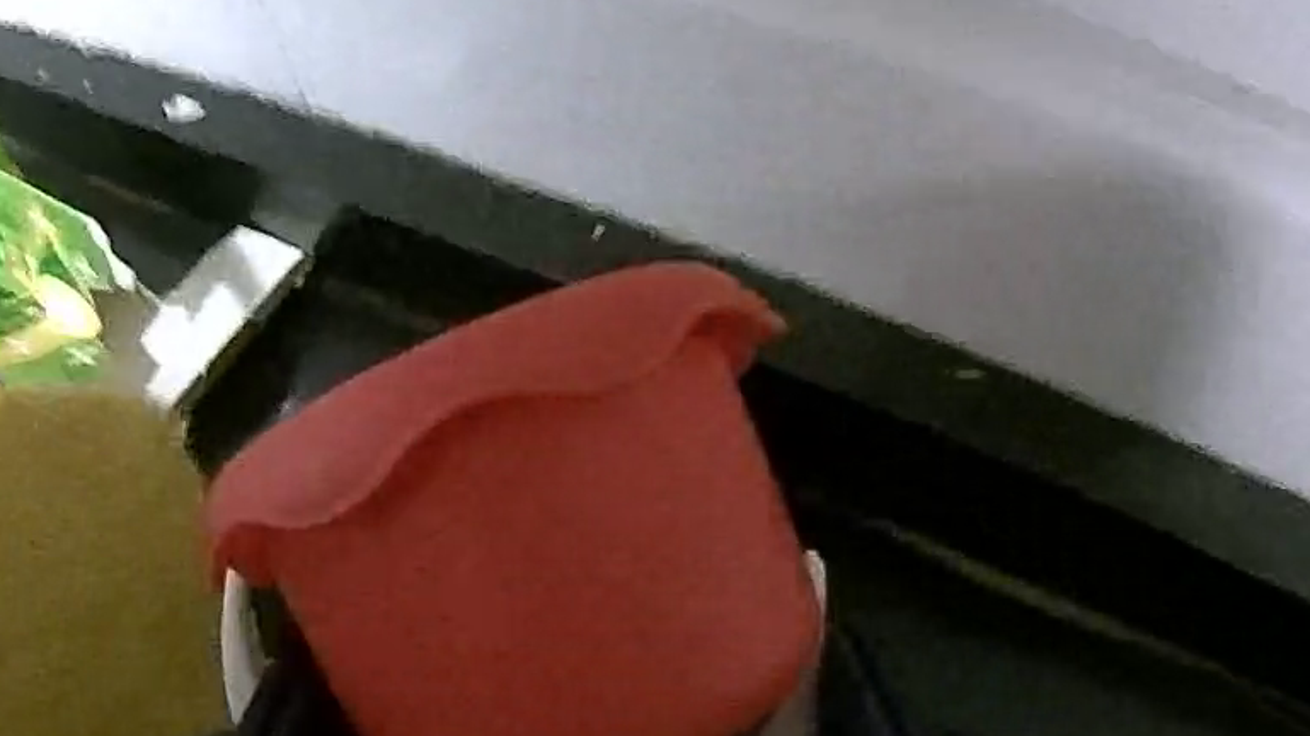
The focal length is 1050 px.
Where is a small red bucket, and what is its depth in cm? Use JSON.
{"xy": [545, 537], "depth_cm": 9.8}
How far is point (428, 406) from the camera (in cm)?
9.8
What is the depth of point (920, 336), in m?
0.182
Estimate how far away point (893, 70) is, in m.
0.141
